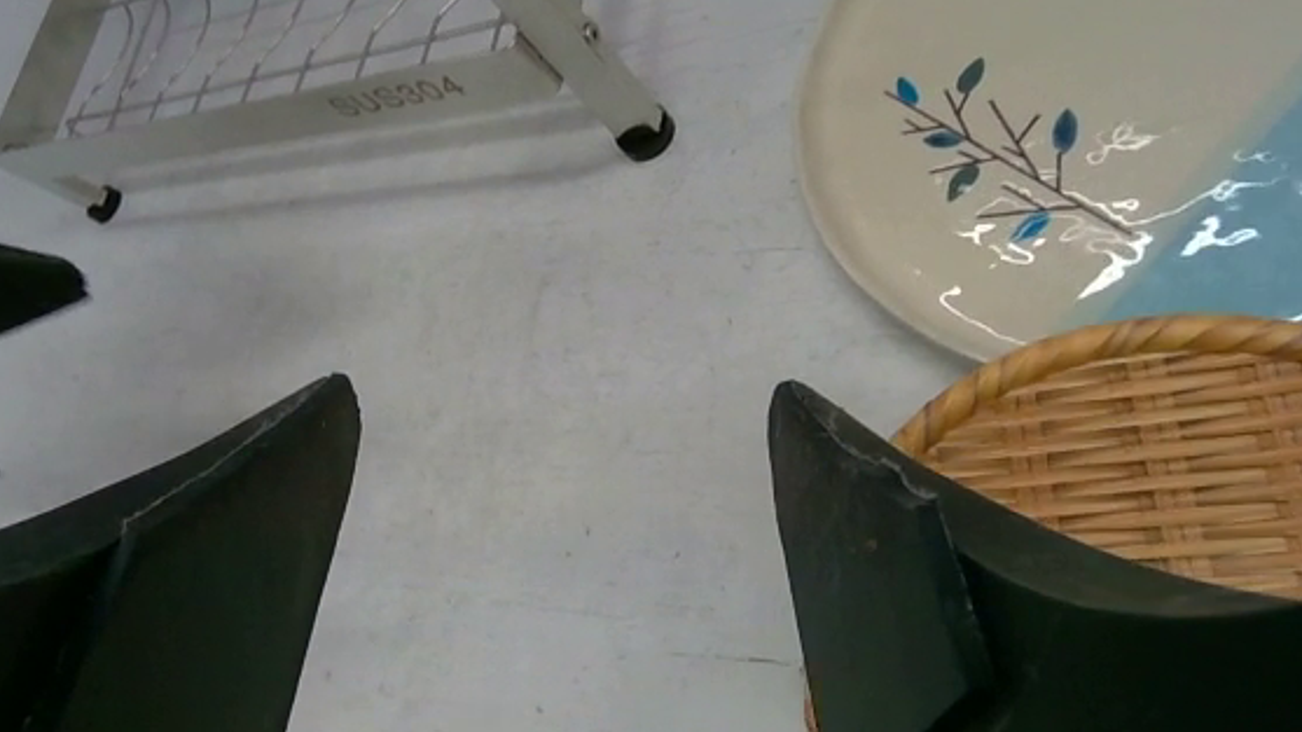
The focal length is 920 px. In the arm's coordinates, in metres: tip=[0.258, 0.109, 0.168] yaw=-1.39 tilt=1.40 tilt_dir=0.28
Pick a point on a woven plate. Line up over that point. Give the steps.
Woven plate: pixel (1176, 440)
Going straight down, the gripper lands at: (842, 569)
Offset right in the picture ≈ 0.090 m
Offset up in the picture ≈ 0.019 m
Picture right, in the arm's axes = (cos(yaw), sin(yaw)) = (cos(-1.39), sin(-1.39)) = (0.180, -0.984)
Picture up, in the arm's axes = (-sin(yaw), cos(yaw)) = (0.984, 0.180)
Move = offset right * picture right + offset up * picture up = 0.090 * (0.180, -0.984) + 0.019 * (0.984, 0.180) = (0.035, -0.085) m
Goal = tip + move = (0.258, 0.109) + (0.035, -0.085) = (0.293, 0.024) m
Distance to move = sqrt(0.035^2 + (-0.085)^2) = 0.092 m
Lined up before the move (within 0.02 m)? 0.092 >= 0.02, so no
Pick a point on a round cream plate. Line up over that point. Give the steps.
Round cream plate: pixel (1074, 90)
Going straight down, the gripper lands at: (842, 569)
Offset right in the picture ≈ 0.090 m
Offset up in the picture ≈ 0.131 m
Picture right, in the arm's axes = (cos(yaw), sin(yaw)) = (cos(-1.39), sin(-1.39)) = (0.180, -0.984)
Picture up, in the arm's axes = (-sin(yaw), cos(yaw)) = (0.984, 0.180)
Move = offset right * picture right + offset up * picture up = 0.090 * (0.180, -0.984) + 0.131 * (0.984, 0.180) = (0.145, -0.065) m
Goal = tip + move = (0.258, 0.109) + (0.145, -0.065) = (0.403, 0.044) m
Distance to move = sqrt(0.145^2 + (-0.065)^2) = 0.159 m
Lined up before the move (within 0.02 m)? 0.159 >= 0.02, so no
